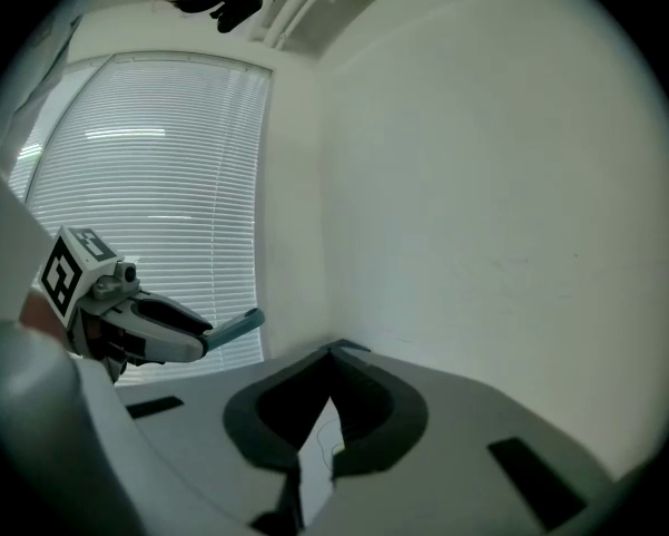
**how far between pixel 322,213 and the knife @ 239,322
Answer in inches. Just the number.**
25.6

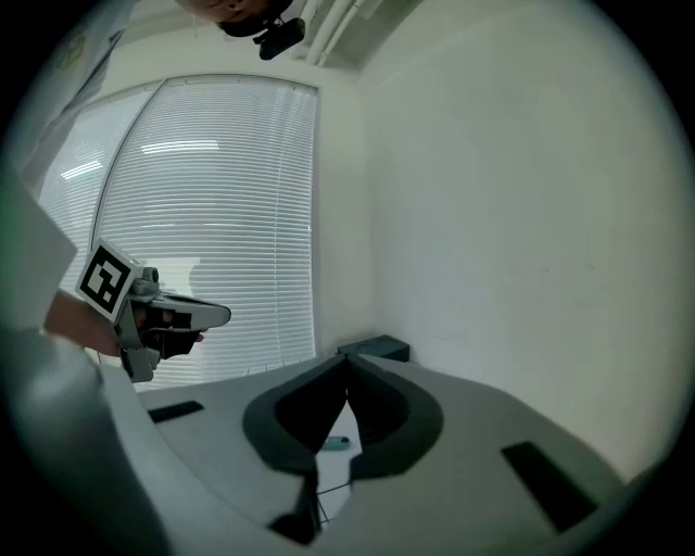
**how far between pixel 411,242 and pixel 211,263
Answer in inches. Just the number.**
29.7

